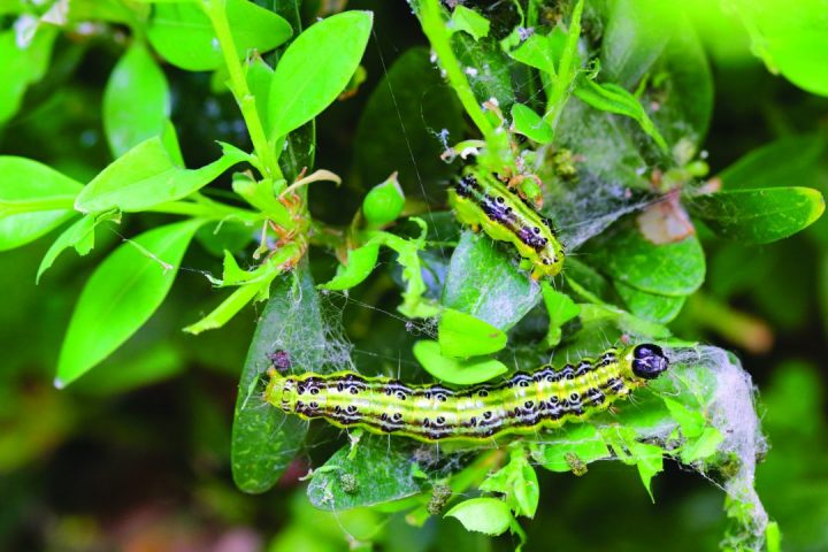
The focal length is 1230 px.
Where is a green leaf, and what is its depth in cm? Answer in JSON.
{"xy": [260, 418], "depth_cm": 11.1}
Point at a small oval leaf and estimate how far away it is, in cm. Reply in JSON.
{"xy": [122, 297], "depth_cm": 11.3}
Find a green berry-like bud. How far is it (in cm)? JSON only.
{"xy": [383, 202], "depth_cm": 10.5}
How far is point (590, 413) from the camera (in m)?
0.11
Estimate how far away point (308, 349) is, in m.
0.11
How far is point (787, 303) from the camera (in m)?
0.15
